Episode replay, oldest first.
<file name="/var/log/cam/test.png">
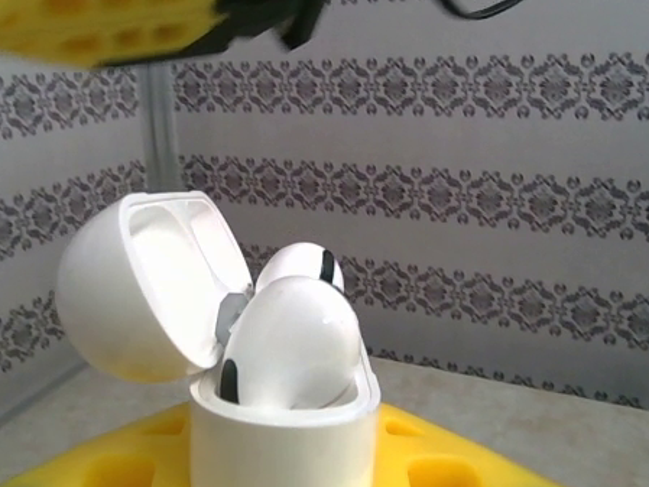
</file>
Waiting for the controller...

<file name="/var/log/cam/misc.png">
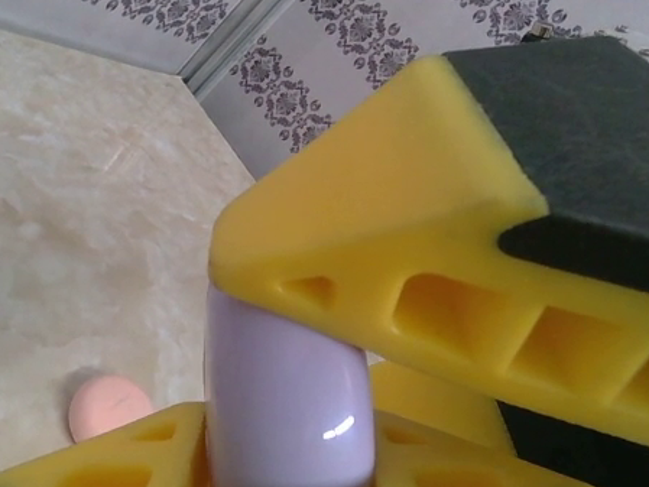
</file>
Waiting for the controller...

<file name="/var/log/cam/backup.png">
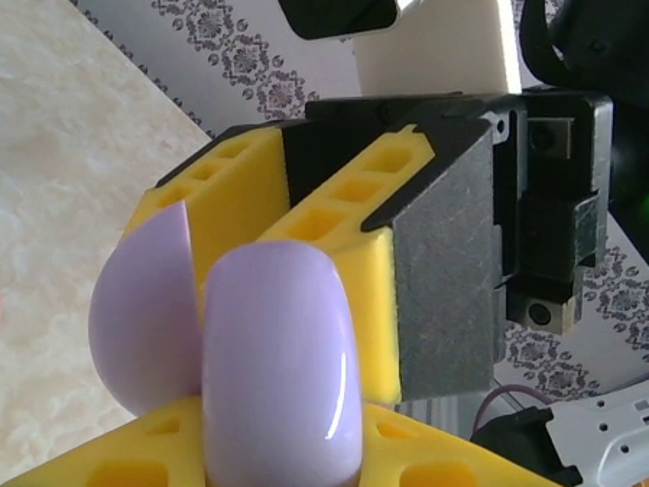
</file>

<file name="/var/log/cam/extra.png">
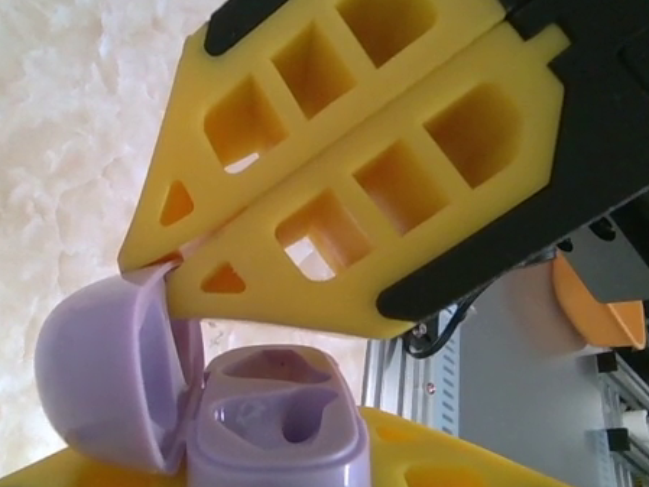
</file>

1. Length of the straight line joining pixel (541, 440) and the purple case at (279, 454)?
66.1 cm
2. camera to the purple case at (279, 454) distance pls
5.8 cm
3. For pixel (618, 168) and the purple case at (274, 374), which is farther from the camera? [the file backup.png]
pixel (618, 168)
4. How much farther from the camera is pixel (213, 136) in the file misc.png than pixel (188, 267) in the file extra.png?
59.6 cm
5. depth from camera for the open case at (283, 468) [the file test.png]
5.6 cm
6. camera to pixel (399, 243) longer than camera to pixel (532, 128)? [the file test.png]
yes
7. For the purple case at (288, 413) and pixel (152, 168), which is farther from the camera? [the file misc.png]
pixel (152, 168)
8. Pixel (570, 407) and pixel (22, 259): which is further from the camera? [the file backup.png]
pixel (570, 407)
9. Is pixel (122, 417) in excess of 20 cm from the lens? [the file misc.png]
yes
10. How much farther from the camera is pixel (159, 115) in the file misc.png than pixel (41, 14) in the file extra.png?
29.2 cm
